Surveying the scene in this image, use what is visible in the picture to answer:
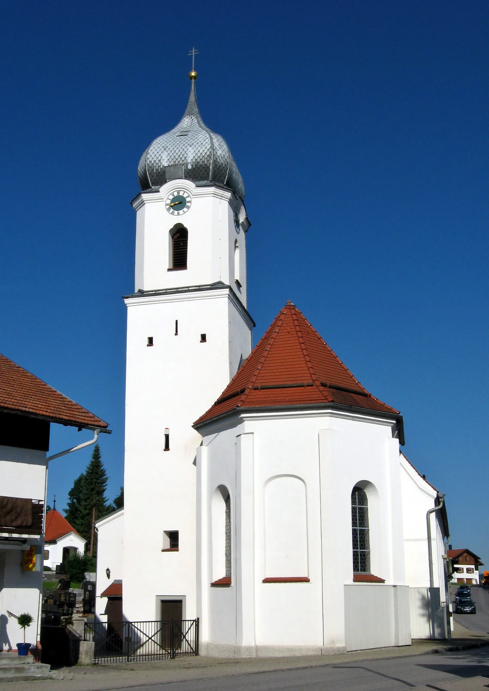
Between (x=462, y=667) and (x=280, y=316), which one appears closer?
(x=462, y=667)

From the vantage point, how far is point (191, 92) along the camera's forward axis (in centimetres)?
3111

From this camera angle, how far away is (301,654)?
18641 mm

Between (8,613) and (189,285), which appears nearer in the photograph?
(8,613)

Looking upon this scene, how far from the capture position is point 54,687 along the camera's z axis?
45.5 feet

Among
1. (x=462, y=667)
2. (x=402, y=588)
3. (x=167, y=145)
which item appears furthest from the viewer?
(x=167, y=145)

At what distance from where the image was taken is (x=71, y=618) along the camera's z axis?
19688mm

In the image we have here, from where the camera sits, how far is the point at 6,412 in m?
16.2

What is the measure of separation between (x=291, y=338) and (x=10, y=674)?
485 inches

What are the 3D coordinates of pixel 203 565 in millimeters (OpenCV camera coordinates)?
(-1194, 6383, 21438)

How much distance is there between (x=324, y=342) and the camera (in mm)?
24078

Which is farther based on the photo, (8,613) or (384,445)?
(384,445)

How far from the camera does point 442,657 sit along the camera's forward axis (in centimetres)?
1847

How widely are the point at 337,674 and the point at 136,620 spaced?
10.4 meters

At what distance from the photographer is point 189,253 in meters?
27.2

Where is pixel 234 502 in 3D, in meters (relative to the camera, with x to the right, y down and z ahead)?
(-0.29, 4.38, 20.69)

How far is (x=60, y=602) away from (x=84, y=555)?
134ft

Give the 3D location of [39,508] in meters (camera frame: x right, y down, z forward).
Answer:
(-4.58, 3.64, 16.50)

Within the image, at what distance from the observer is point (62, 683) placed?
14539 mm

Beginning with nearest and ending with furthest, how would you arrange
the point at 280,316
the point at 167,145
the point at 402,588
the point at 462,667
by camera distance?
1. the point at 462,667
2. the point at 402,588
3. the point at 280,316
4. the point at 167,145

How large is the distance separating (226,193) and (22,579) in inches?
647

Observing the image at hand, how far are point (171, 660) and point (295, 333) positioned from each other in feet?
33.1

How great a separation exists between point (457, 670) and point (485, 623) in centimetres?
3190
